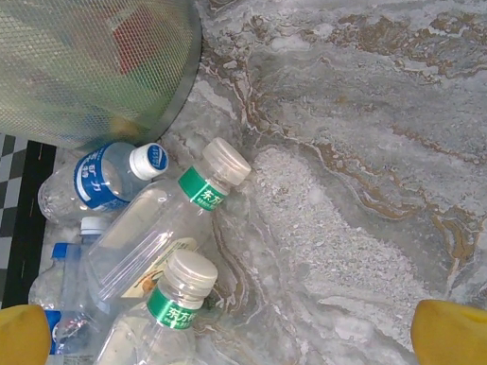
Does moving the blue-capped bottle at pixel (96, 185) to the image centre require decreasing its x-coordinate?
No
If you had to point to where the blue-capped bottle at pixel (96, 185) is, would you point right or left of centre?
Left
